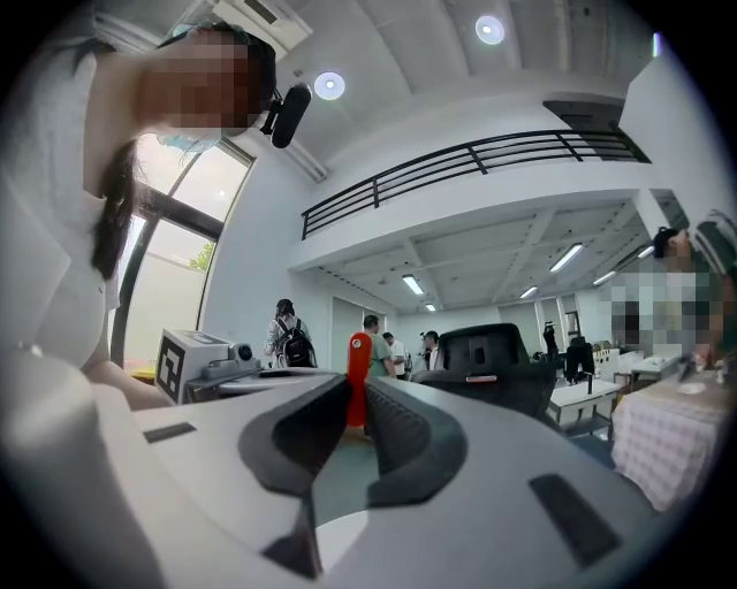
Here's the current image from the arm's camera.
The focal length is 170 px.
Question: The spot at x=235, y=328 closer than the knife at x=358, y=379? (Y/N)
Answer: N.

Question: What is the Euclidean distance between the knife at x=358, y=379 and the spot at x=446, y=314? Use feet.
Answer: About 17.2 feet.

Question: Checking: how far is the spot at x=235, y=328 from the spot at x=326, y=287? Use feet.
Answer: About 6.3 feet.

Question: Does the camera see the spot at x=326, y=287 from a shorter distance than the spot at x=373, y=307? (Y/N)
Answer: Y.

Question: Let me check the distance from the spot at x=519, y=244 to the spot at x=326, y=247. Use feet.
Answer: About 10.3 feet.

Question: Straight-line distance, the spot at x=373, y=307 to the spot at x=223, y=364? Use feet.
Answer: About 15.4 feet.

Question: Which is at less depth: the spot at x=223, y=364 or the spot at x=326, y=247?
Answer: The spot at x=223, y=364.

